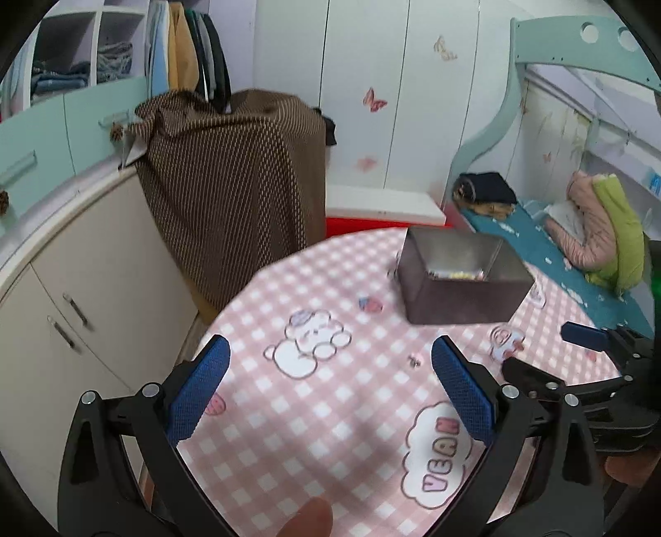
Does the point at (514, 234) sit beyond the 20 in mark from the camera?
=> yes
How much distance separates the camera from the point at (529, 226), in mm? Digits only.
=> 1098
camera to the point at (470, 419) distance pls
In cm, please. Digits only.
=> 6.7
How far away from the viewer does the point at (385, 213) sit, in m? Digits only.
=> 1.147
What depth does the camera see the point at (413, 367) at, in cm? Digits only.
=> 21.4
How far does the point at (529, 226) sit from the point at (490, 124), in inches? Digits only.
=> 24.4
